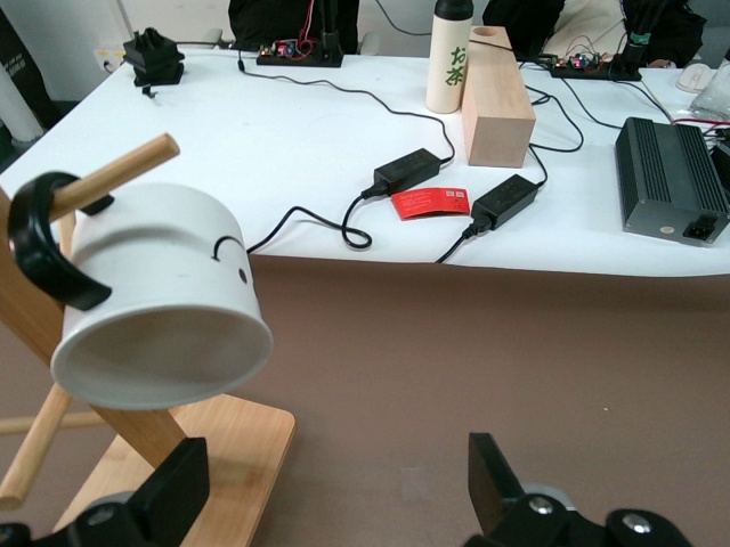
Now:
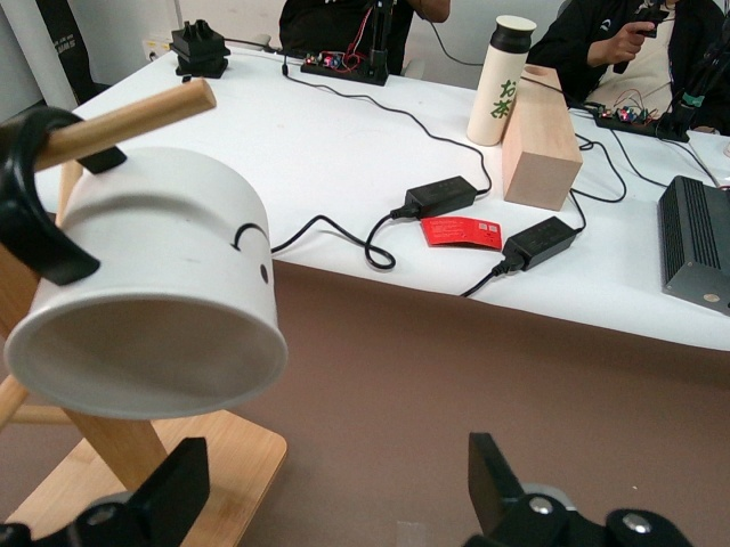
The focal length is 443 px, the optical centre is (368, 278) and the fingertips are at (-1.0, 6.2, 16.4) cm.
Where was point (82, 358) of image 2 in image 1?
[108, 366]
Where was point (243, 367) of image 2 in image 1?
[237, 355]
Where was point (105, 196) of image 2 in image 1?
[104, 234]
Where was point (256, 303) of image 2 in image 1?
[239, 301]
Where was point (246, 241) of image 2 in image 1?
[224, 252]
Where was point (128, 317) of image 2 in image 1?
[138, 327]
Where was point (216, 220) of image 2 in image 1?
[196, 239]
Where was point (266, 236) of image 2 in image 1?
[240, 243]
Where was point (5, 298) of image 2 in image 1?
[35, 324]
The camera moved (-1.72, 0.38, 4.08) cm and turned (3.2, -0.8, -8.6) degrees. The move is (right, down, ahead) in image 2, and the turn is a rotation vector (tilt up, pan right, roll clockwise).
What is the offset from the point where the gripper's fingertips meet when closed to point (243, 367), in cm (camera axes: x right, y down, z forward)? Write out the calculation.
Match in image 1: (237, 355)
Lens distortion: small, but the parallax is too slight for a reliable depth
Estimated depth ≈ 19.3 cm
Right of the camera = (x − centre x) × depth / focal length = (243 − 368) × 19.3 / 443 = -5.4 cm
Down from the camera = (y − centre y) × depth / focal length = (367 − 278) × 19.3 / 443 = 3.9 cm
From the fingertips = (right, down, depth) − fingertips = (-5.4, 3.9, 19.3) − (-1.0, 6.2, 16.4) = (-4.4, -2.3, 2.9) cm
Would closing now pinch that exact spot? no
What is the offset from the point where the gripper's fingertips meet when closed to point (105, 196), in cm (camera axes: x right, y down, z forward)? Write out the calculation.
Match in image 1: (104, 234)
Lens distortion: small
With the camera's turn undone = (104, 234) rotated by (-3.2, 0.8, 8.6) degrees = (121, 221)
Shift in y = 221 − 196 = 25 px
Pixels from centre = 221 − 278 = -57 px
Depth = (focal length × move down − pixels from centre × move ahead) / shift = (443 × 0.38 − (-57) × 4.08) / 25 = (168.34 − (-232.56)) / 25 = 400.9 / 25 = 16.0 cm
Right of the camera = (x − centre x) × depth / focal length = (105 − 368) × 16.0 / 443 = -9.5 cm
Down from the camera = (y − centre y) × depth / focal length = (196 − 278) × 16.0 / 443 = -3.0 cm
From the fingertips = (right, down, depth) − fingertips = (-9.5, -3.0, 16.0) − (-1.0, 6.2, 16.4) = (-8.5, -9.2, -0.4) cm
Would closing now pinch that exact spot? no
